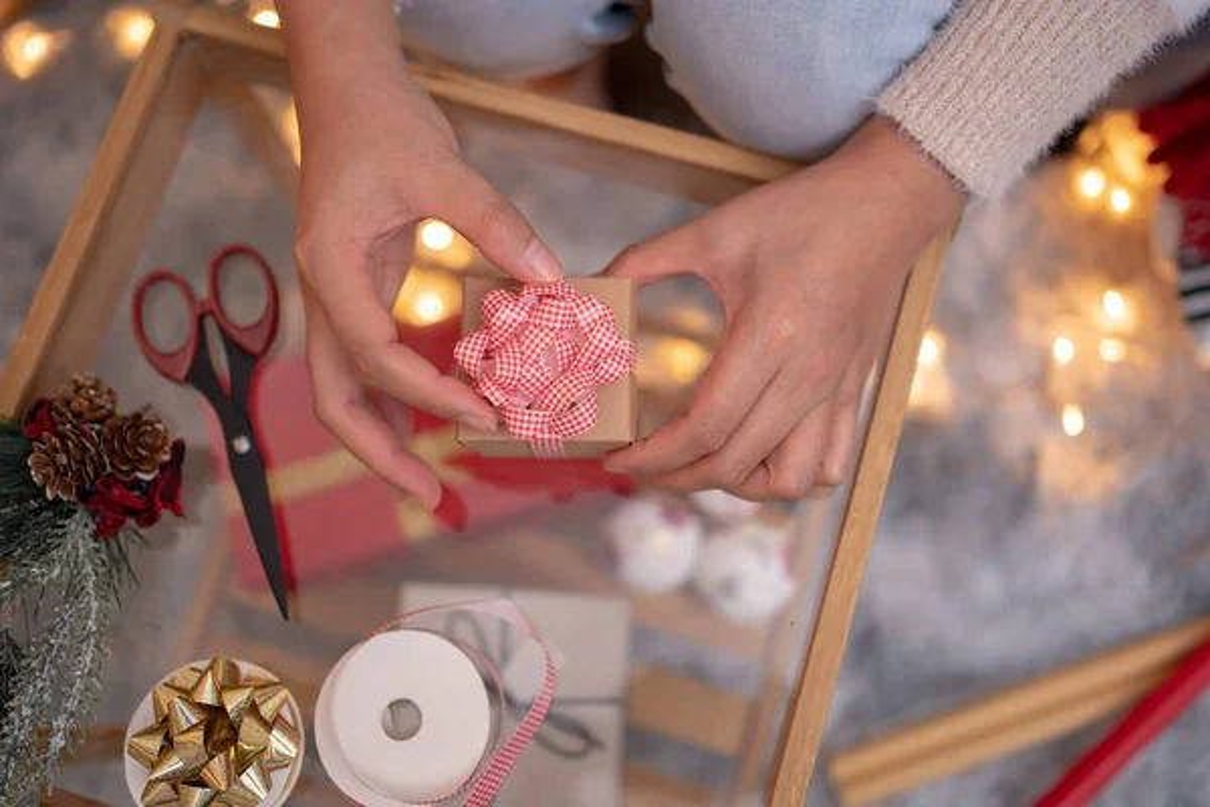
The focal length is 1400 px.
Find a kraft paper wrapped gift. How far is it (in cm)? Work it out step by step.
Position in the image: (608, 394)
Endpoints: (515, 281), (595, 456)
Span in the image = √((595 − 515)² + (456 − 281)²) = 192 px
Real span ≈ 8.3 cm
Distance from the camera = focal length × real span / span in the image = 1400 × 8.3 / 192 = 60.5 cm
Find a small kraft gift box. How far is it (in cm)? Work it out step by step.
Position in the image: (551, 366)
Endpoints: (505, 279), (597, 456)
Span in the image = √((597 − 505)² + (456 − 279)²) = 199 px
Real span ≈ 8.3 cm
Distance from the camera = focal length × real span / span in the image = 1400 × 8.3 / 199 = 58.4 cm
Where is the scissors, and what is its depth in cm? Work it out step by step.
Position in the image: (224, 402)
Endpoints: (216, 253), (285, 616)
Span in the image = √((285 − 216)² + (616 − 253)²) = 369 px
Real span ≈ 18.4 cm
Distance from the camera = focal length × real span / span in the image = 1400 × 18.4 / 369 = 69.8 cm
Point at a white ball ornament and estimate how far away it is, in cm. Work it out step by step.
Position in the image: (654, 543)
Endpoints: (630, 499), (676, 588)
Span in the image = √((676 − 630)² + (588 − 499)²) = 100 px
Real span ≈ 4.9 cm
Distance from the camera = focal length × real span / span in the image = 1400 × 4.9 / 100 = 68.6 cm
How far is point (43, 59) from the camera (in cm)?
89.4
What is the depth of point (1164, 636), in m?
0.809
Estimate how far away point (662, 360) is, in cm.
68.9
